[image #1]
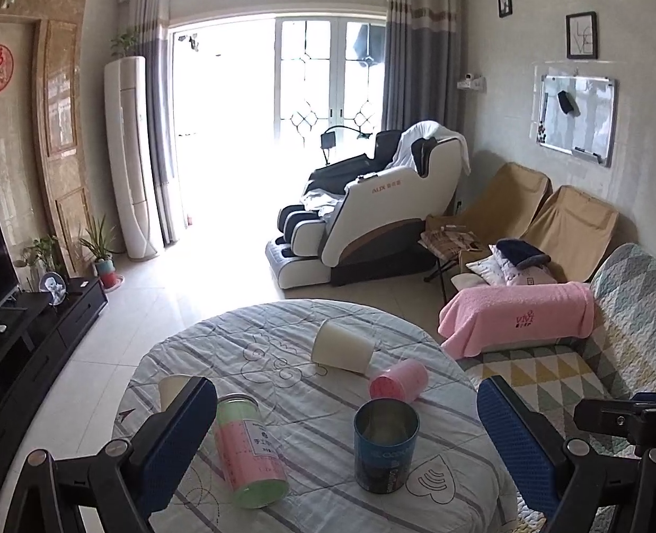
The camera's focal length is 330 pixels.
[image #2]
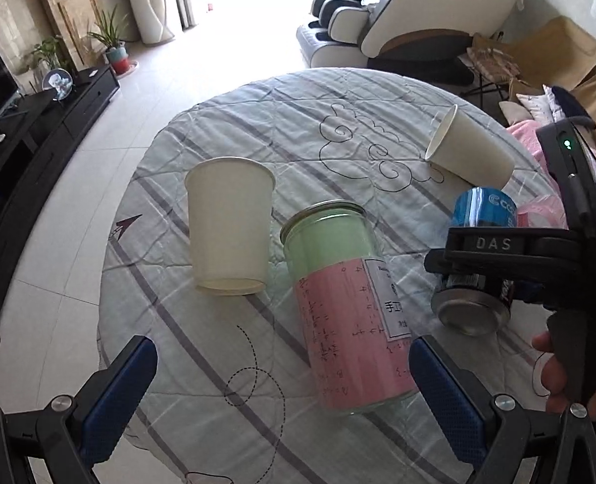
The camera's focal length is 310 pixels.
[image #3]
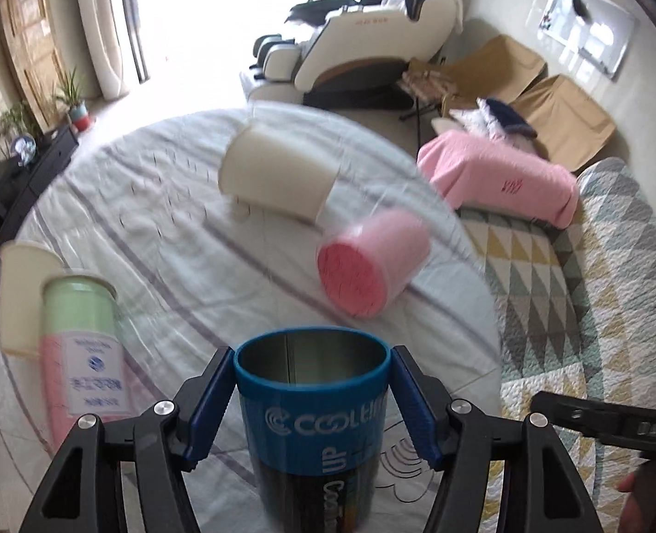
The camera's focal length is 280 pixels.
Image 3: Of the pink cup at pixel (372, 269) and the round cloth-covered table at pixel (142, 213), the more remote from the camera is the round cloth-covered table.
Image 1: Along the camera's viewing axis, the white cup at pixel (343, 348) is 0.48 m out.
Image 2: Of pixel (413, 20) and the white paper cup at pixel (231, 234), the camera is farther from pixel (413, 20).
